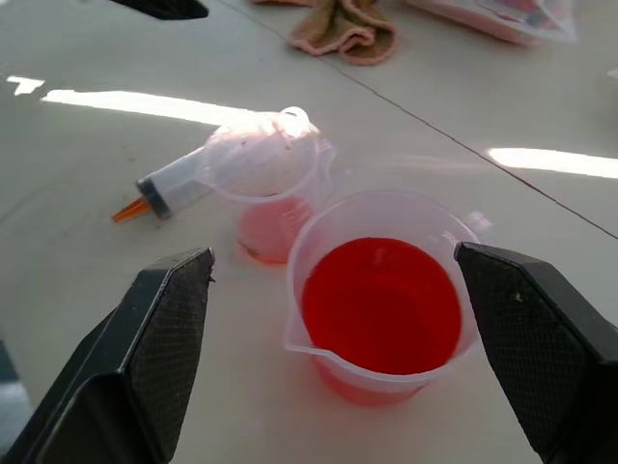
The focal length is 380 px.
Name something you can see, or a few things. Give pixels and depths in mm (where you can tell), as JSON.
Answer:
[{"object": "syringe", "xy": [172, 188], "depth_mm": 311}, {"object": "small cup", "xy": [271, 198], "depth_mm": 241}, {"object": "beaker", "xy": [381, 301]}]

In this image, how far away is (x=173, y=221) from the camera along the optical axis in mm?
329

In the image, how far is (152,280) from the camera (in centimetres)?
7.2

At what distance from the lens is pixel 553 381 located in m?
0.065

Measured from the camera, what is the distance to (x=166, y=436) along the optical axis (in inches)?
2.63

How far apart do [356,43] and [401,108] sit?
0.107 metres

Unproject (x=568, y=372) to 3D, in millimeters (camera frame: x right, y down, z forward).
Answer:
(43, 23, 61)

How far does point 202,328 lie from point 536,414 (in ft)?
0.233

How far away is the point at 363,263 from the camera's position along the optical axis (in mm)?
221

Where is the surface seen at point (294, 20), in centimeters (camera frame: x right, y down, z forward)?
(-1.4, -27.6, 49.4)

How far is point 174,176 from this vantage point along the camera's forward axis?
1.026 feet

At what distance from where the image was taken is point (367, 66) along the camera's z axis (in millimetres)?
442

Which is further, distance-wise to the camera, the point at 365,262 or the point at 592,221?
the point at 592,221

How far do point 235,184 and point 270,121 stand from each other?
1.94 inches

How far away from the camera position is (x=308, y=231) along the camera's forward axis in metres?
0.191

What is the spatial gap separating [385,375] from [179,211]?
0.759 ft

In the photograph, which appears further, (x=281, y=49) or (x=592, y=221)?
(x=281, y=49)

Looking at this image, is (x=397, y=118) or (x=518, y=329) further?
(x=397, y=118)
